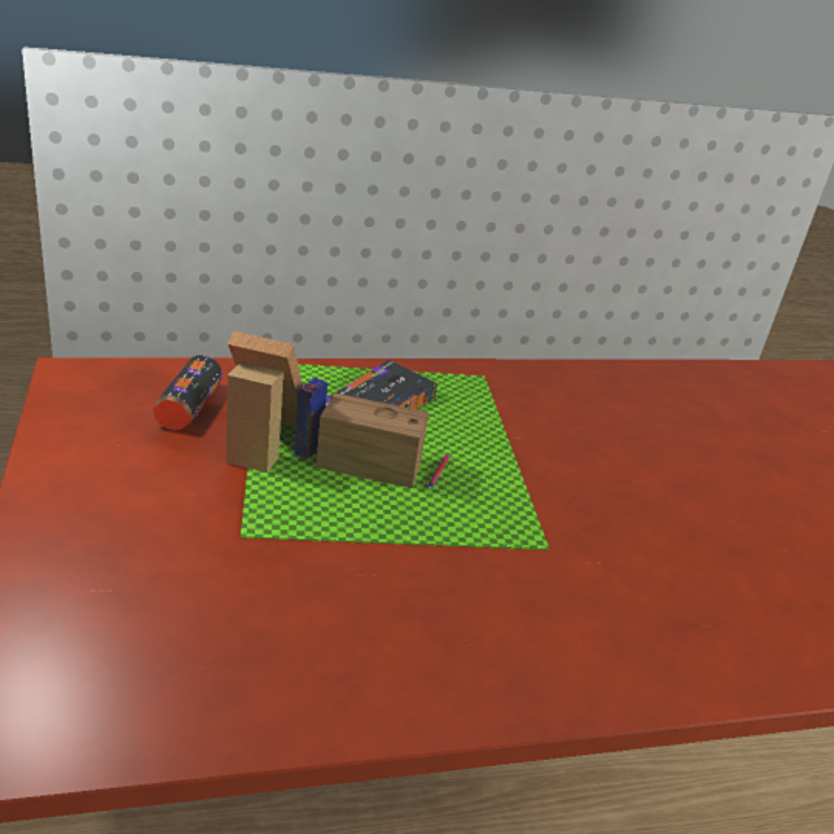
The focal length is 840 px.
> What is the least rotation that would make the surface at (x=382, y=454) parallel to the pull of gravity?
0 degrees.
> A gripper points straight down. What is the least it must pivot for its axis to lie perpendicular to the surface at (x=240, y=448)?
90 degrees.
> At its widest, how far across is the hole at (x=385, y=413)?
1.2 inches.
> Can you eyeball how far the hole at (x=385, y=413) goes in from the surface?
0.2 inches.
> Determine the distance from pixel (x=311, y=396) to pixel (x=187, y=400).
6.9 inches.
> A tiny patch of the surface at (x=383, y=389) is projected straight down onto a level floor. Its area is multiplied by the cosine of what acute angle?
8 degrees.
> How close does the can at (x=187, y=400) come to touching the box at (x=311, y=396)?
5.5 inches.
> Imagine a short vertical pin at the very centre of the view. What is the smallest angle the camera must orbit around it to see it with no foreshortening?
30 degrees.
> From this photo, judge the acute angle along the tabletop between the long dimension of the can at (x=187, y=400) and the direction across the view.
83 degrees.
